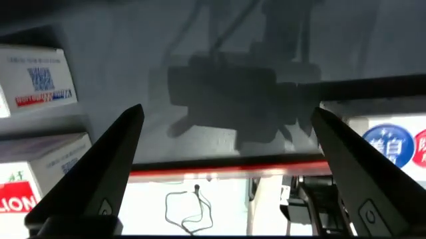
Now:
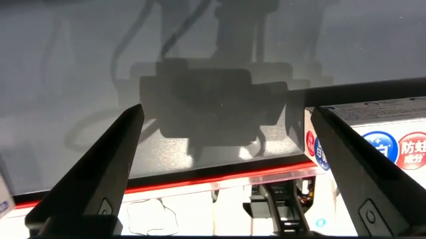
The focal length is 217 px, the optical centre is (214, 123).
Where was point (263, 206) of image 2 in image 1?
[302, 211]
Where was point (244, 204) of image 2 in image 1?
[281, 206]
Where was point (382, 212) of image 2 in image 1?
on the gripper
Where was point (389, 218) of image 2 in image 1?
on the gripper
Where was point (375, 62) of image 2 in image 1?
out of view
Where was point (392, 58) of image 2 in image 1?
out of view
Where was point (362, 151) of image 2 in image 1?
on the gripper
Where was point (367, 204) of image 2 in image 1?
on the gripper
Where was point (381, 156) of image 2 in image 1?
on the gripper
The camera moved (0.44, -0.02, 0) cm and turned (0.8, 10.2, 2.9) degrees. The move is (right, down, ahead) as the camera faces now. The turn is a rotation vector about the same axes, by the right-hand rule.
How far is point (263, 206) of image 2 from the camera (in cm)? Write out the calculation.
Same point in image 1: (302, 211)
Lens distortion: small
Corrected for the turn = (302, 211) rotated by (-0.8, -10.2, -2.9) degrees = (264, 206)
Parallax in x = 264 - 263 = 1 px, too small to triangulate
Depth ≈ 100.5 cm
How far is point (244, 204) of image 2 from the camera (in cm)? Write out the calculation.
Same point in image 1: (281, 206)
Lens distortion: small
Corrected for the turn = (281, 206) rotated by (-0.8, -10.2, -2.9) degrees = (245, 204)
Parallax in x = 245 - 244 = 1 px, too small to triangulate
Depth ≈ 97.8 cm
